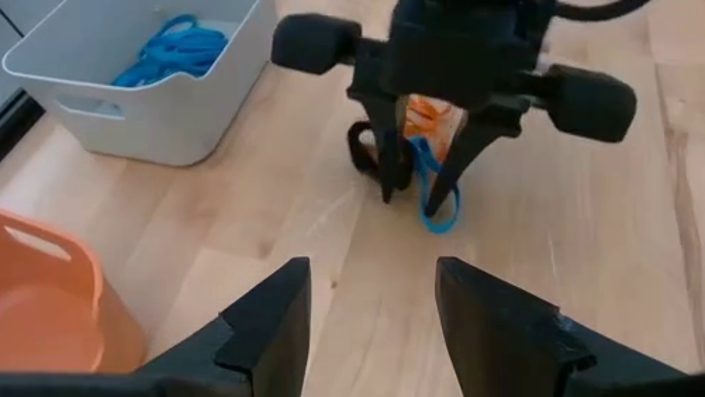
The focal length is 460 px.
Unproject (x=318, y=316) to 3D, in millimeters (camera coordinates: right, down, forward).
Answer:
(-20, 67, 258)

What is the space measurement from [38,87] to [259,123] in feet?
0.497

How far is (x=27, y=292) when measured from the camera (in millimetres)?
275

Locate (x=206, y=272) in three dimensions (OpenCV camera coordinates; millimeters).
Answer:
(-92, 46, 281)

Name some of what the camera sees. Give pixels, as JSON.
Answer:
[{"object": "blue band", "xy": [442, 204]}, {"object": "orange band", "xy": [431, 116]}]

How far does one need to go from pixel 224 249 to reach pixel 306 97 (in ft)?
0.481

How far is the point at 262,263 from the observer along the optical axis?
28.2cm

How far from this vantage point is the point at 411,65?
19.2cm

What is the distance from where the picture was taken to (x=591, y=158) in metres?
0.311

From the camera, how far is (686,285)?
0.253 metres

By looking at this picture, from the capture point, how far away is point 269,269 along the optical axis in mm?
279

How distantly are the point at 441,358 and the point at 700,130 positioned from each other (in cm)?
24.1

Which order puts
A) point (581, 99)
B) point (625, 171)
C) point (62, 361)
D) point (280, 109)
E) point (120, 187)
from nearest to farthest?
point (581, 99)
point (62, 361)
point (625, 171)
point (120, 187)
point (280, 109)

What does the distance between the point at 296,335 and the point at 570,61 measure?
364 mm

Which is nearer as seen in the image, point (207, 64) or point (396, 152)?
point (396, 152)

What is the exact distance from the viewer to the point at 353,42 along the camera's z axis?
0.257 metres

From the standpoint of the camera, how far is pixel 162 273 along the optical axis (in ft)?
0.928

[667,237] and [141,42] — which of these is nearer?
[667,237]
